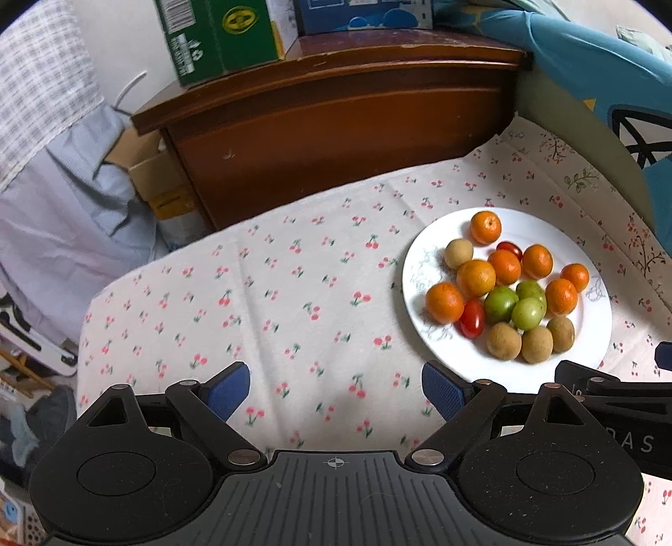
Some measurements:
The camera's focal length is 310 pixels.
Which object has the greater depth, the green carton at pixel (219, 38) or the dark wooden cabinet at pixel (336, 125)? The dark wooden cabinet is the farther one.
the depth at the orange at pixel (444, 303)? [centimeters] About 21.8 centimeters from the camera.
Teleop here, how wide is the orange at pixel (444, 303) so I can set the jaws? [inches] Just about 1.2 inches.
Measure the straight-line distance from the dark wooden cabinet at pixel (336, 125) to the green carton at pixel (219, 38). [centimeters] Somewhere around 17.5 centimeters.
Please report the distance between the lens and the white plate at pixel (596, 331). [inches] 8.0 inches, roughly.
